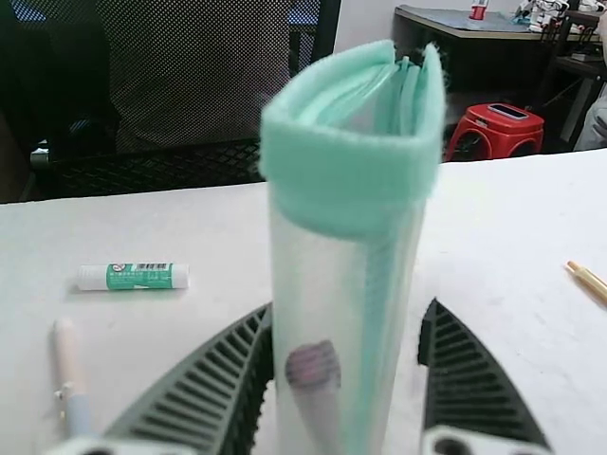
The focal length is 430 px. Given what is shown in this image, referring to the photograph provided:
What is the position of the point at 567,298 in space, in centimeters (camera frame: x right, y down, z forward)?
(24.4, 6.7, 38.6)

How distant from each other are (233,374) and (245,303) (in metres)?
0.235

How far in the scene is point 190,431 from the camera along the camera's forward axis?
84mm

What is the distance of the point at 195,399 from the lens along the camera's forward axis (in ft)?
0.303

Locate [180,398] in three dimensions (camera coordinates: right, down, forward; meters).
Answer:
(-0.024, 0.038, 0.092)

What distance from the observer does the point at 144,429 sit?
0.273 feet

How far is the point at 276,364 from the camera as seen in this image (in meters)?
0.125

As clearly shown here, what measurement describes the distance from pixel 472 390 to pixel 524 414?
0.011 m

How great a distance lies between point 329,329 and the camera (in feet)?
0.361

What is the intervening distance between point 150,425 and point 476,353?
0.074m

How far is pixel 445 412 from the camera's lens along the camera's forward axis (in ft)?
0.286

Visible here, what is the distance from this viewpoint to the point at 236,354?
4.21 inches

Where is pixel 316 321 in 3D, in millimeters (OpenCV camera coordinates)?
(6, 25, 110)

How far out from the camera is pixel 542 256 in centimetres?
43.7

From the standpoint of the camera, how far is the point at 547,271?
16.39 inches
